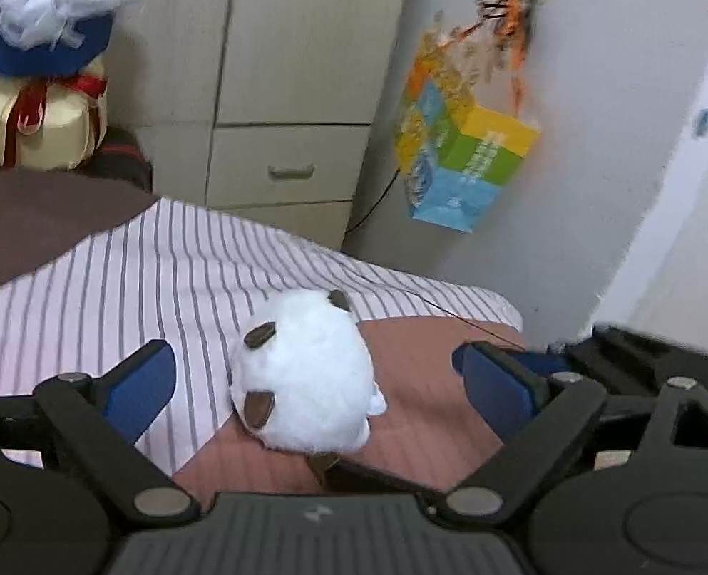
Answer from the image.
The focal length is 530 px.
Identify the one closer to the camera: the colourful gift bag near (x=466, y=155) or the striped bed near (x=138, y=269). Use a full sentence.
Measured from the camera, the closer of the colourful gift bag near (x=466, y=155) and the striped bed near (x=138, y=269) is the striped bed.
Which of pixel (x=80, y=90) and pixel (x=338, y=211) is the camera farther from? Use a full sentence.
Looking at pixel (x=80, y=90) and pixel (x=338, y=211), the one further back is pixel (x=338, y=211).
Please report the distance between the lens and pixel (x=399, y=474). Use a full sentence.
In this image, the depth of pixel (x=399, y=474) is roughly 278 mm.
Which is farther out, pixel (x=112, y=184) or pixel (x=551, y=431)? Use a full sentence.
Between pixel (x=551, y=431) and pixel (x=112, y=184), the one that lies farther from the camera is pixel (x=112, y=184).
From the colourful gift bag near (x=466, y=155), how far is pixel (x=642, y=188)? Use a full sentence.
As the crow flies, the colourful gift bag near (x=466, y=155) to pixel (x=642, y=188) is 237 mm.
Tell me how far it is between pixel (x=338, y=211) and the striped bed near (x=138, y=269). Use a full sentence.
Taking depth into account, pixel (x=338, y=211) and the striped bed near (x=138, y=269) are 896 mm apart.
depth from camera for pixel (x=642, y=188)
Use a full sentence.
From where the picture was taken, pixel (x=642, y=188) is about 549 mm away.
